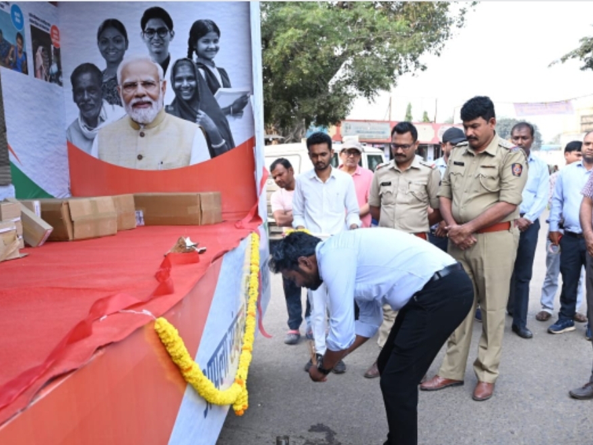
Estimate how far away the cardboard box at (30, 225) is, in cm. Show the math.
Opposite edges: (5, 199), (50, 234)
Real size ~ 31.1 cm
Size in the image = sqrt((50 - 5)**2 + (234 - 199)**2) = 57 px
Focal length ~ 480 px
Distance = focal length * real size / size in the image = 480 * 31.1 / 57 = 261.9 cm
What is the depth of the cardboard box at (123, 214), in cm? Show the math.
Opposite edges: (122, 194), (128, 229)
Real size ~ 23.5 cm
Size in the image = sqrt((128 - 122)**2 + (229 - 194)**2) = 36 px
Distance = focal length * real size / size in the image = 480 * 23.5 / 36 = 313.3 cm
